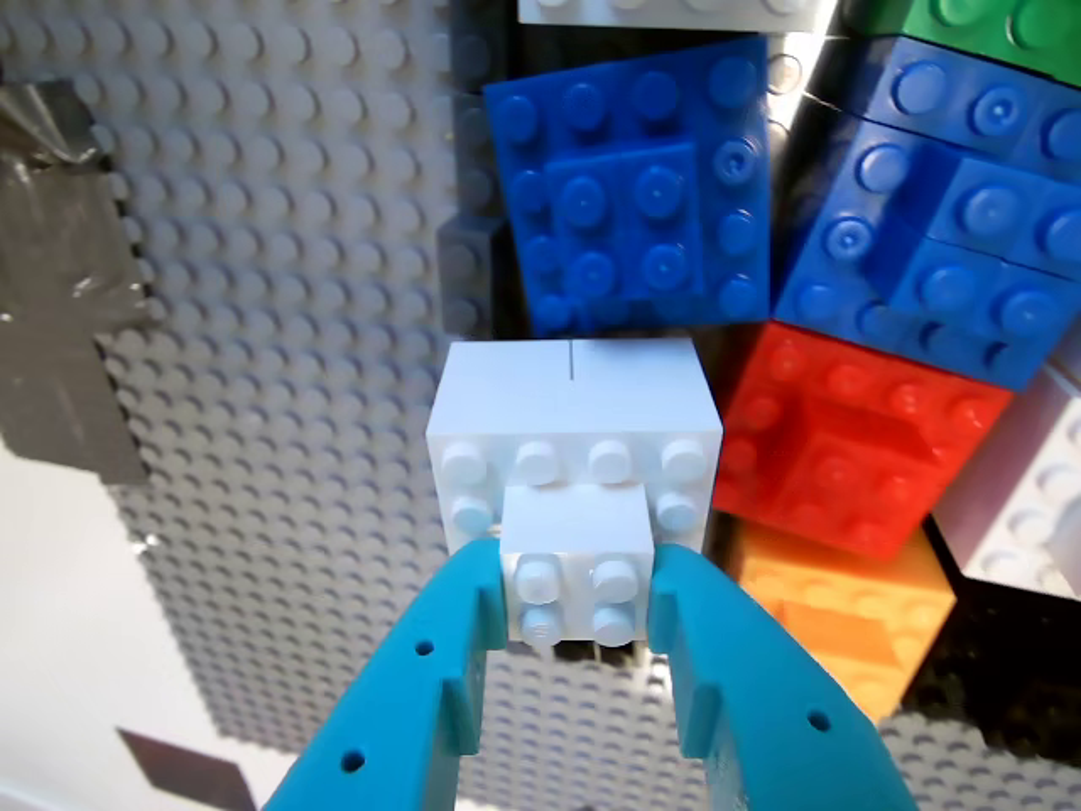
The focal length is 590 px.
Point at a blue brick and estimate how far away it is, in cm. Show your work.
Position in the image: (635, 159)
Edge pixels: (623, 61), (669, 324)
Apparent span = √((669 - 623)² + (324 - 61)²) = 267 px
Physical span ≈ 2.9 cm
Depth = focal length × physical span / apparent span = 590 × 2.9 / 267 = 6.4 cm
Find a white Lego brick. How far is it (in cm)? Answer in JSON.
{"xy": [1007, 514], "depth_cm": 7.8}
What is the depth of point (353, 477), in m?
0.123
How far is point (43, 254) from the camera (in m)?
0.109
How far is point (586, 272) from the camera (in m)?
0.063
